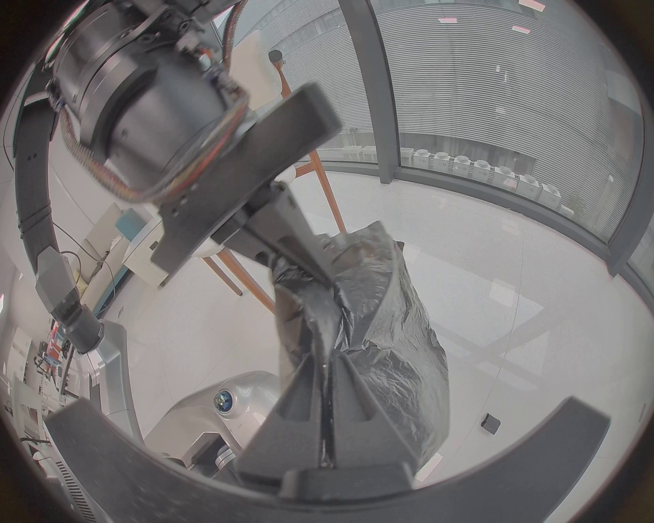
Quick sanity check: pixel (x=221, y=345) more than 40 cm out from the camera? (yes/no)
Yes
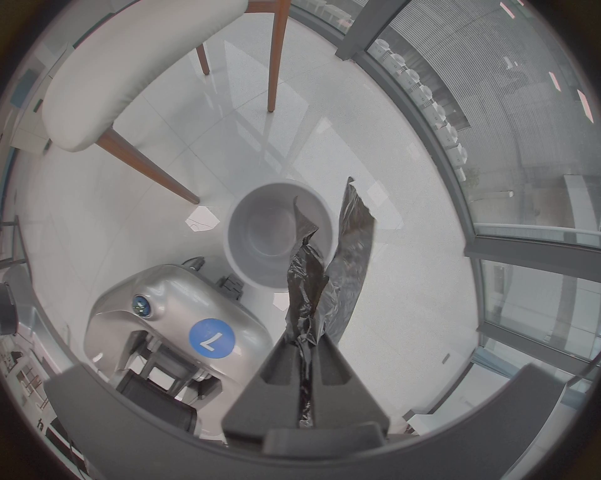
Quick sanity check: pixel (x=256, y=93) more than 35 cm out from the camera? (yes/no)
Yes
